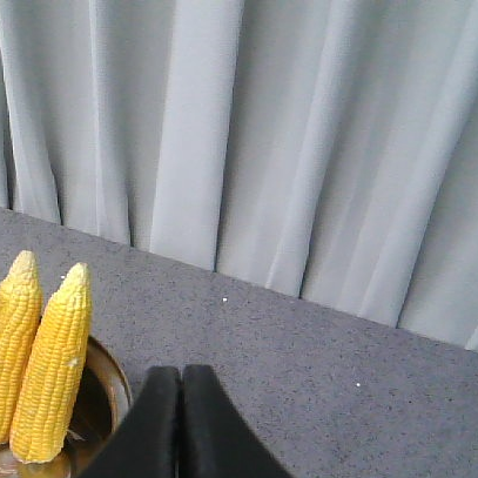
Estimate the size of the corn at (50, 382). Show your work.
Physical size ~ 17.8 cm
Opposite edges: (30, 462), (82, 263)
Size in the image = sqrt((82 - 30)**2 + (462 - 263)**2) = 206 px
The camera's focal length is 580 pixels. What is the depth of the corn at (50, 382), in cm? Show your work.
Depth = focal length * physical size / size in the image = 580 * 17.8 / 206 = 50.1 cm
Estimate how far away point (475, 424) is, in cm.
65.1
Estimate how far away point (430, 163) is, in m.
0.603
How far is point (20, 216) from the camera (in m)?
0.902
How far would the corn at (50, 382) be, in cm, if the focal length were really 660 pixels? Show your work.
Depth = focal length * physical size / size in the image = 660 * 17.8 / 206 = 57.0 cm
